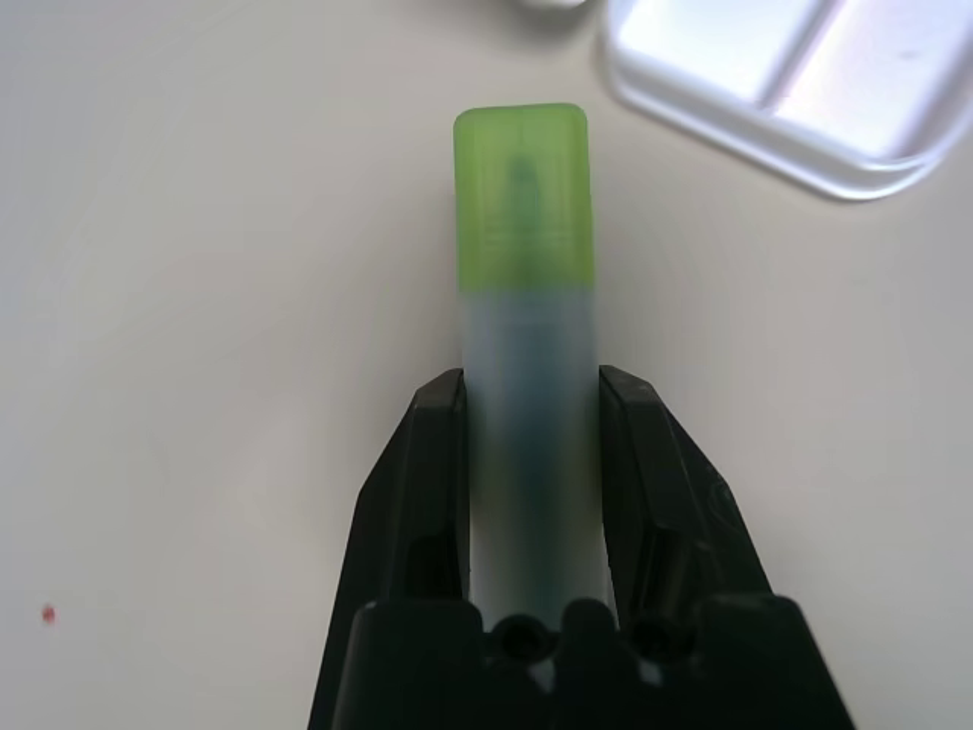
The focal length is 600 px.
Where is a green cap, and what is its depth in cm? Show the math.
Pixel: (522, 155)
Edge pixels: (519, 107), (526, 288)
Size in pixels = sqrt((526 - 519)**2 + (288 - 107)**2) = 181 px
True size ~ 3.2 cm
Depth = focal length * true size / size in pixels = 600 * 3.2 / 181 = 10.6 cm
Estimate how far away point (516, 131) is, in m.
0.10
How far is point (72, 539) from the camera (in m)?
0.18
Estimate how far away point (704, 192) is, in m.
0.15
